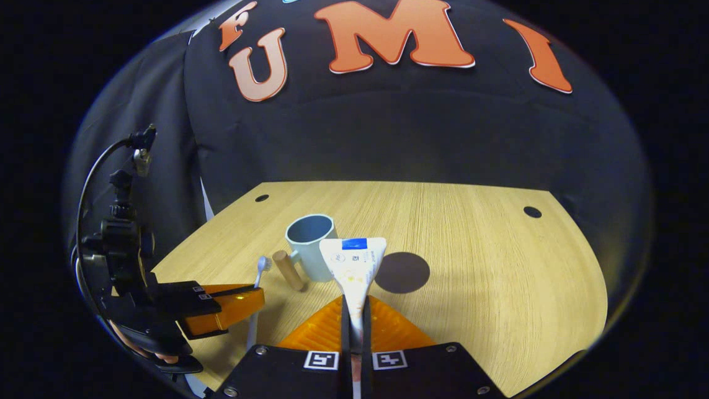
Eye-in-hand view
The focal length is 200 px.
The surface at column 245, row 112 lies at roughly 60.1 cm from the camera.
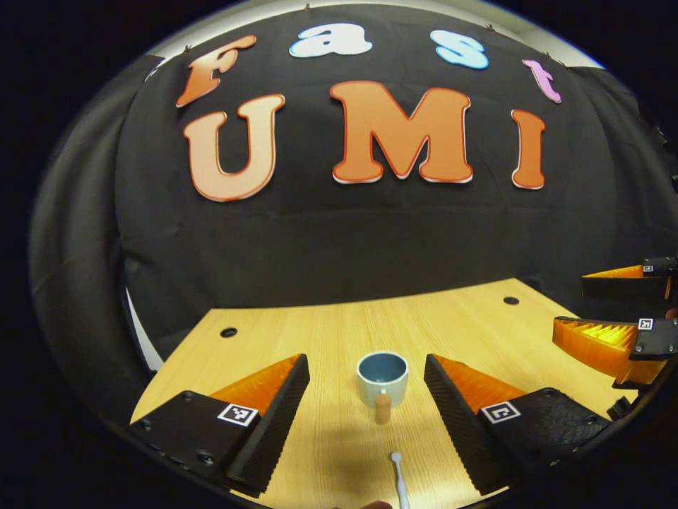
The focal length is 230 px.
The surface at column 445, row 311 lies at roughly 57.8 cm from the camera.
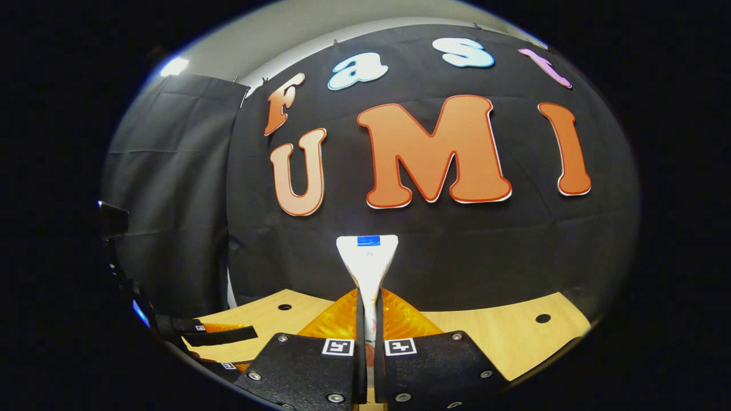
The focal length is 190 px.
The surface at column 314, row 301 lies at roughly 60.2 cm from the camera.
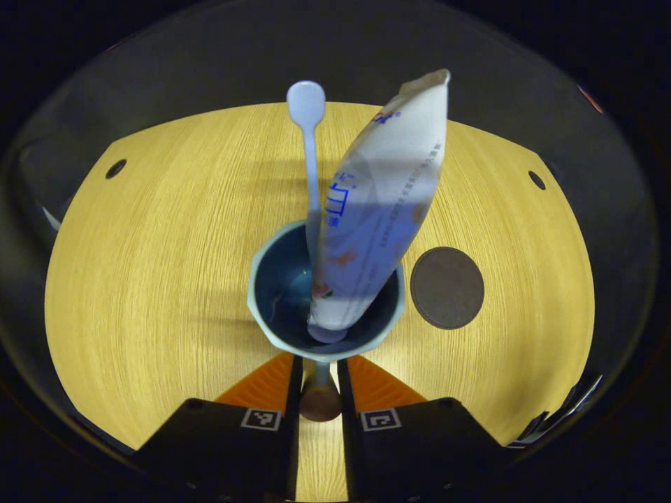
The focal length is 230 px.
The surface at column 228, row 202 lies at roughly 25.5 cm from the camera.
